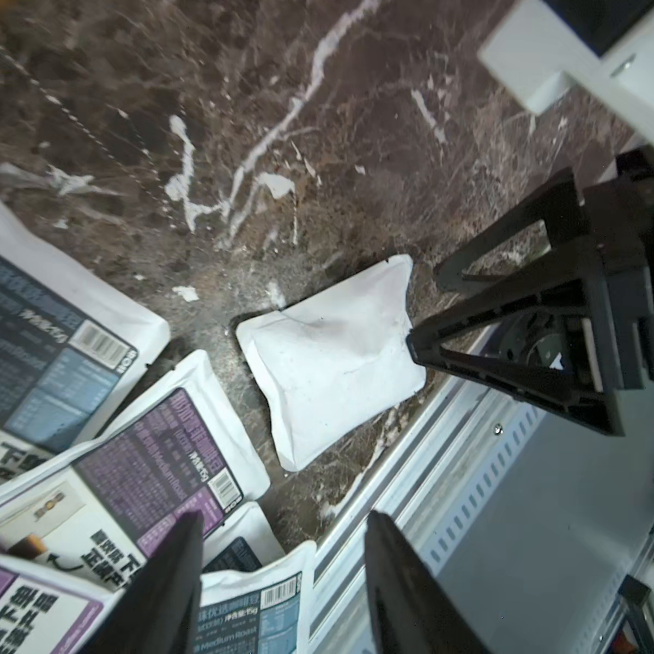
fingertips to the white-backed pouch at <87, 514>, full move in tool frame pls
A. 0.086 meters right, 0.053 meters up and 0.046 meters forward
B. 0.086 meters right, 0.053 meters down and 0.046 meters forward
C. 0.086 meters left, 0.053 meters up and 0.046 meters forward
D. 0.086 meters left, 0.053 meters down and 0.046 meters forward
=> D
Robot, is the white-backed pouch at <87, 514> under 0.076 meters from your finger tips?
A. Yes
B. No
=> B
